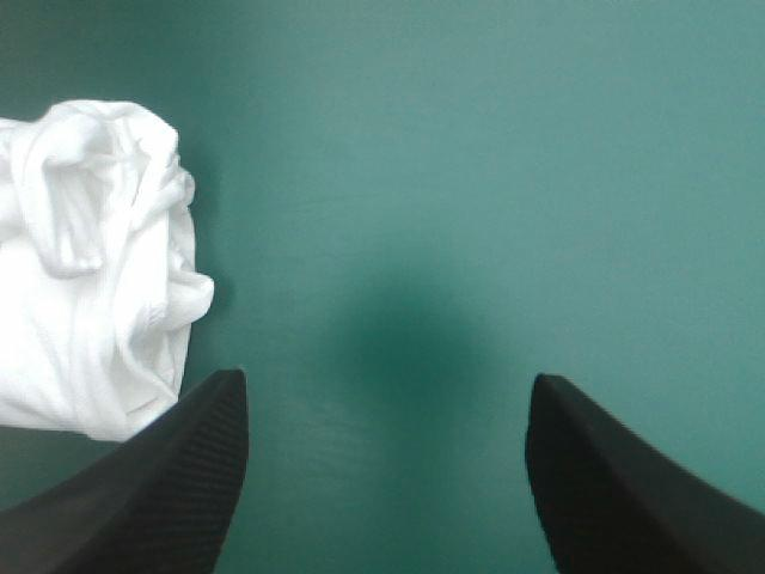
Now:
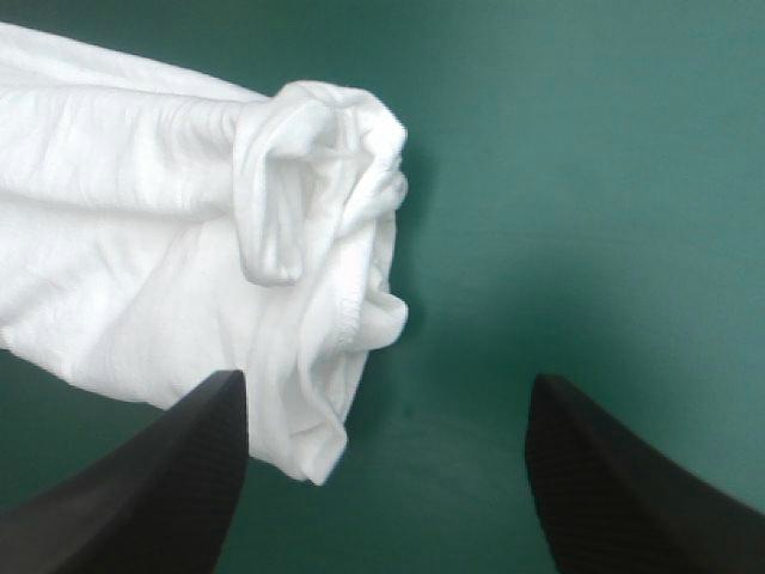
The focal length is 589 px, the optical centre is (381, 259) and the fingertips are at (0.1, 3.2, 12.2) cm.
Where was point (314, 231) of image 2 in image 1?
[109, 227]
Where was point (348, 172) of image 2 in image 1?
[129, 173]
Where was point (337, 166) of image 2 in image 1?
[117, 169]
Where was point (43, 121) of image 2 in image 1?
out of view
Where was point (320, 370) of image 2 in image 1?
[142, 347]
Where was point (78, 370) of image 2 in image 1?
out of view
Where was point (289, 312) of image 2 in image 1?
[98, 299]
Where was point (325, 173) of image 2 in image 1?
[107, 177]
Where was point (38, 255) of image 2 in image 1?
out of view
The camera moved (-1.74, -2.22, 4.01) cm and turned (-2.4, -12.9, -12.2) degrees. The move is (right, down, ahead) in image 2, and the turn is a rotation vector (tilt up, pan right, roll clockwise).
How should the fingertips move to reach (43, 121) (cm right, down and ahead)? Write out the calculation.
In image 1: out of view, so can't triangulate
Depth ≈ 24.2 cm
Right of the camera ≈ -13.7 cm
Down from the camera ≈ -5.6 cm
Offset = (right, down, depth) − fingertips = (-13.7, -5.6, 24.2) − (0.1, 3.2, 12.2) = (-13.8, -8.8, 12.0) cm
Between the fingers? no
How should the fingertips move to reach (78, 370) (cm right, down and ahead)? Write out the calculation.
In image 1: out of view, so can't triangulate
Depth ≈ 23.3 cm
Right of the camera ≈ -11.8 cm
Down from the camera ≈ 4.3 cm
Offset = (right, down, depth) − fingertips = (-11.8, 4.3, 23.3) − (0.1, 3.2, 12.2) = (-11.9, 1.1, 11.1) cm
Between the fingers? no
